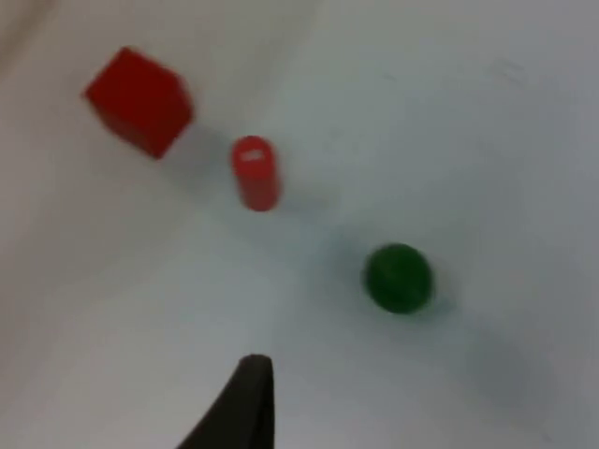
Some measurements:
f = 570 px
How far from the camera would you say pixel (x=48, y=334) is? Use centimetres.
37.6 cm.
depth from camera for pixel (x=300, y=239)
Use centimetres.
39.9 cm.
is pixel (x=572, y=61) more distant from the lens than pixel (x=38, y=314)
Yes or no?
Yes.
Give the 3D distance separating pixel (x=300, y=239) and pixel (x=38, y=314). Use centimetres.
18.1 cm.
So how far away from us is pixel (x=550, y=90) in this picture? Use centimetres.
44.0 cm.
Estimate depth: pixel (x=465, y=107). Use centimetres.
43.5 cm.
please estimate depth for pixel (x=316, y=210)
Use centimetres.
40.7 cm.
